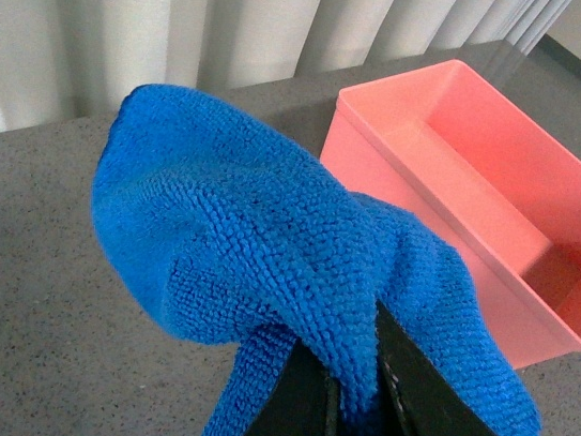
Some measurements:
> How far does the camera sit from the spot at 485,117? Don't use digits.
Twenty-three inches.
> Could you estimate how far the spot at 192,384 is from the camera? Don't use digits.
Thirteen inches.
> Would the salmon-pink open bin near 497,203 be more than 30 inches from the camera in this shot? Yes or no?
No.
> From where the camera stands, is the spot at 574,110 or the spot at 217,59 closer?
The spot at 217,59.
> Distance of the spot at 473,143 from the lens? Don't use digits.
Twenty-four inches.
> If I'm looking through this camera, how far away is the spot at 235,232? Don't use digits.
Three inches.
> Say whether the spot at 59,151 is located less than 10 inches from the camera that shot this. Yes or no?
No.
